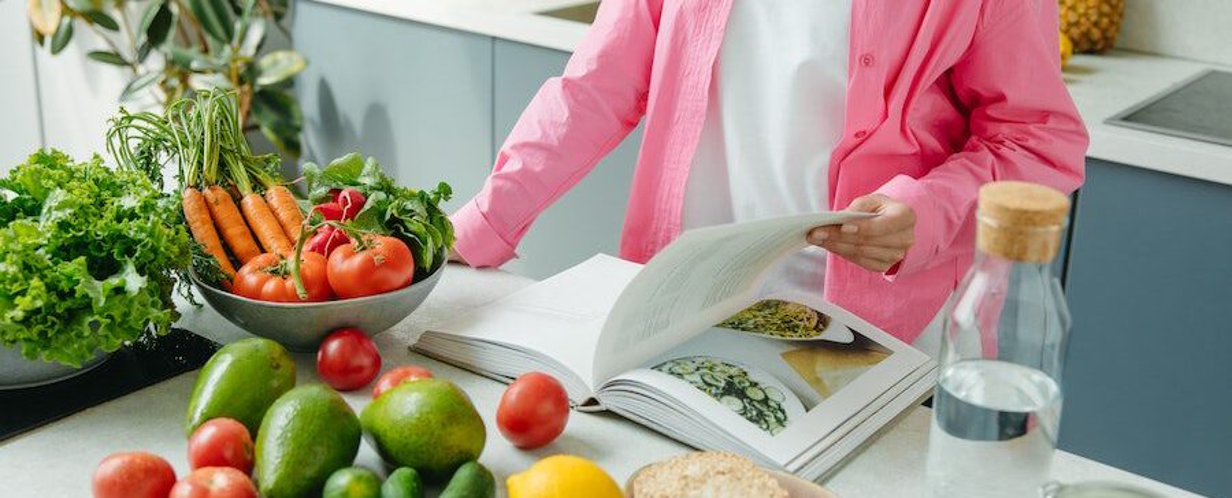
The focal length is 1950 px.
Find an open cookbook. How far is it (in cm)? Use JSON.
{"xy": [701, 348], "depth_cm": 165.3}
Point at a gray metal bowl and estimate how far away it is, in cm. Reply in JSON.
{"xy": [318, 313], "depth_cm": 164.3}
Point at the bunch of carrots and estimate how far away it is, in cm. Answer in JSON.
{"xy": [214, 177], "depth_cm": 176.0}
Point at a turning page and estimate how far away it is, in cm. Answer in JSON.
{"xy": [696, 286], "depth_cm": 163.0}
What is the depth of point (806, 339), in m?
1.68
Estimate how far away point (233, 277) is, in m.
1.69
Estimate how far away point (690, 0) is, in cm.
194.0
